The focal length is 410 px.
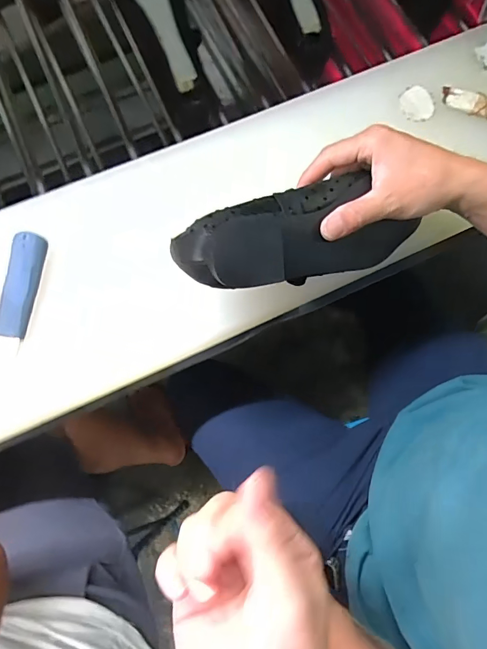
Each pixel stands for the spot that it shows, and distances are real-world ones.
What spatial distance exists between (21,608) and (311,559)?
418mm

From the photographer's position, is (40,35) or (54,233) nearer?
(54,233)

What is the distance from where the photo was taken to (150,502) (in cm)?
111.2

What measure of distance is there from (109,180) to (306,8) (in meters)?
0.366

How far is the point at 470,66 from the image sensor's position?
0.514 meters

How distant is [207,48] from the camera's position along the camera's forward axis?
94.6cm

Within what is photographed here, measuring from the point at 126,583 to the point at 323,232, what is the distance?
1.664ft

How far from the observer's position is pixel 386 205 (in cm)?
35.9

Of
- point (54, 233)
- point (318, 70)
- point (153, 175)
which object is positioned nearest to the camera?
point (54, 233)

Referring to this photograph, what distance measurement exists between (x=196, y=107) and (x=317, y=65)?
205 mm

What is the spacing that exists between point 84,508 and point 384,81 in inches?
27.03

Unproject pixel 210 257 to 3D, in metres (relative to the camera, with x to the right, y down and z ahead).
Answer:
(-0.018, -0.046, 0.322)

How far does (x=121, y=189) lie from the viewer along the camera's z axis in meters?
0.538

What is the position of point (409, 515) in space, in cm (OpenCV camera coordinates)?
(15.9, 18.2, 34.3)

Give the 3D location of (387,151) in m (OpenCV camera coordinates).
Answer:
(0.133, -0.147, 0.365)

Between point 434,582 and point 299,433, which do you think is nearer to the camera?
point 434,582

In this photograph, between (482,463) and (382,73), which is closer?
(482,463)

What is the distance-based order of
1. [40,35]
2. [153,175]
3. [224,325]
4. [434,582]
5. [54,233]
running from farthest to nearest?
[40,35] → [153,175] → [54,233] → [224,325] → [434,582]

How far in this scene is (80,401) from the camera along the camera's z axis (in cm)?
44.8

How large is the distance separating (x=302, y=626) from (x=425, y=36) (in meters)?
0.830

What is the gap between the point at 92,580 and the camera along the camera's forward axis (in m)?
0.498

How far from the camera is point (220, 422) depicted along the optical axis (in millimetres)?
562

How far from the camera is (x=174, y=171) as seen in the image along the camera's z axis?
1.822ft
